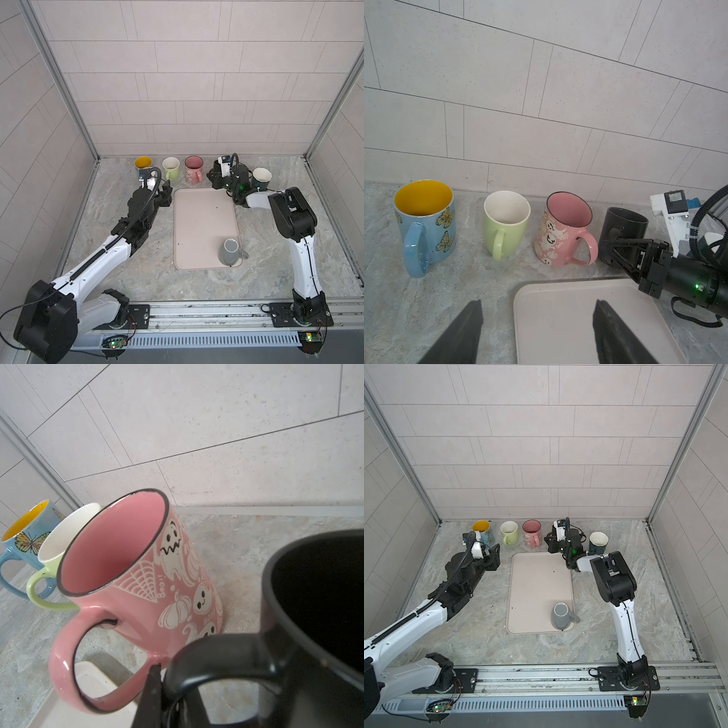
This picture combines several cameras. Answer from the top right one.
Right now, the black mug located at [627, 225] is 34 cm from the gripper tips.
